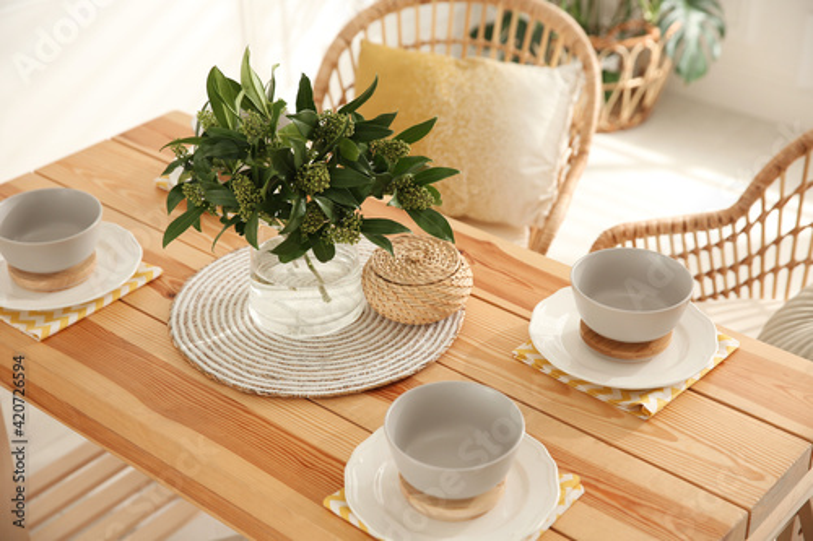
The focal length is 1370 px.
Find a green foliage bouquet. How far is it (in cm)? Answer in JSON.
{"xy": [298, 169], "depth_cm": 164.0}
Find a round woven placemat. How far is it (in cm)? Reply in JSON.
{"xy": [293, 358], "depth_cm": 175.8}
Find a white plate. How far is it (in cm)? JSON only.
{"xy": [620, 372], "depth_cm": 169.8}
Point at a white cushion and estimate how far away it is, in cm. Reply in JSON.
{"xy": [480, 125], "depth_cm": 241.9}
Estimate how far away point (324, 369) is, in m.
1.737
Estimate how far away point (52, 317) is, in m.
1.826
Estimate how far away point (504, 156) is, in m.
2.418
